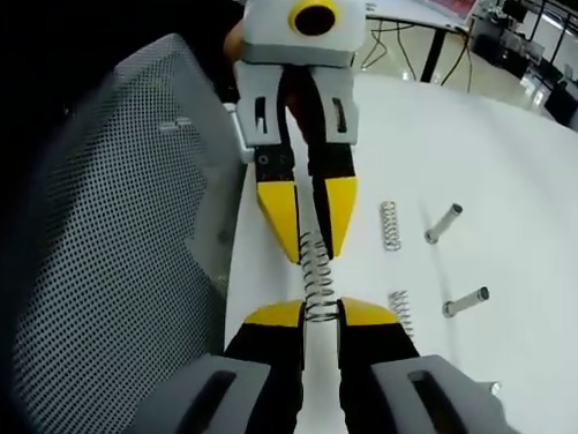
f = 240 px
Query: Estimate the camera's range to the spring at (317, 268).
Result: 5.4 inches
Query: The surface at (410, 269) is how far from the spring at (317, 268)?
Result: 5.1 inches
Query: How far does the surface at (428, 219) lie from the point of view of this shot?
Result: 9.6 inches
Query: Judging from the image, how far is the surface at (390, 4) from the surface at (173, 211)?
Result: 23.3 inches
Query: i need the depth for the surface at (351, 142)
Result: 5.9 inches
